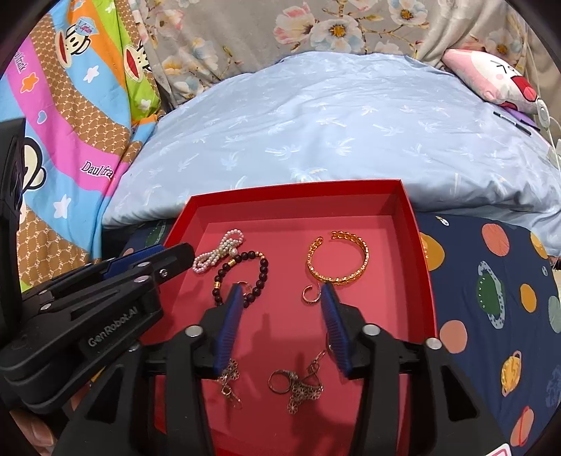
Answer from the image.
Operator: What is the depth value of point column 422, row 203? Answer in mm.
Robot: 209 millimetres or so.
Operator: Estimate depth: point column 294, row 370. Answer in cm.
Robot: Roughly 14.9 centimetres from the viewpoint.
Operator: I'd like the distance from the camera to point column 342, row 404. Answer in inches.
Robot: Around 4.8 inches.
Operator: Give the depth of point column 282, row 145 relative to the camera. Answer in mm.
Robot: I'd estimate 297 millimetres.
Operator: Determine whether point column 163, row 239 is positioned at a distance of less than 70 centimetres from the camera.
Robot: Yes.
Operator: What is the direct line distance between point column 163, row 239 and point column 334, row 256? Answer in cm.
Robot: Close to 24.7 centimetres.
